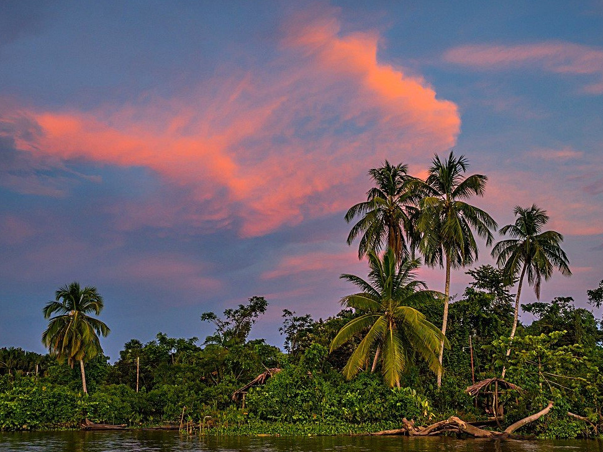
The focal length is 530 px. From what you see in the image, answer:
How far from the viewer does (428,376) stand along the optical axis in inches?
1316

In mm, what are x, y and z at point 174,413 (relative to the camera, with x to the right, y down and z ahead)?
(-8814, 12974, 36989)

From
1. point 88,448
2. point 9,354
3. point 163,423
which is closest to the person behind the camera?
point 88,448

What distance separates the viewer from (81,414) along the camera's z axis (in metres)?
37.7

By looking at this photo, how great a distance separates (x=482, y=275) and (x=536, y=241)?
569cm

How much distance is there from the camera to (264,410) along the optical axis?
31.7m

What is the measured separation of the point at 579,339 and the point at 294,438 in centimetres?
2148

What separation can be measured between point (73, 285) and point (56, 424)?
1159 centimetres

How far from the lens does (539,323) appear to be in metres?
38.4

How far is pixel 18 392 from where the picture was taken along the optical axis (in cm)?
3622

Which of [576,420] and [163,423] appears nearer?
[576,420]

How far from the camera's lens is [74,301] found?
145ft

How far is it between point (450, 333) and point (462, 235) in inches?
272

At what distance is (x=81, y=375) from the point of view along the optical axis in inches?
1802

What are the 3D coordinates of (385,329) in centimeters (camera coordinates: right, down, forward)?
(466, 575, 2966)

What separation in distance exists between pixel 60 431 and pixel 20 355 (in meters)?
32.4

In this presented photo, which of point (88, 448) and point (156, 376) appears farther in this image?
point (156, 376)

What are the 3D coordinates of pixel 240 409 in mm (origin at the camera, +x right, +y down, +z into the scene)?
(-3732, 11268, 32764)

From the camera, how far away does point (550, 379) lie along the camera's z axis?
85.0 ft

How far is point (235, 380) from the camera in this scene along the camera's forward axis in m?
37.1

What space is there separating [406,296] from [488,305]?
7.81 meters

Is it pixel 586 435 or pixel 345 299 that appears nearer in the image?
pixel 586 435

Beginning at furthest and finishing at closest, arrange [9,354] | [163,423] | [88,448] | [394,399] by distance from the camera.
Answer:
[9,354] > [163,423] > [394,399] > [88,448]
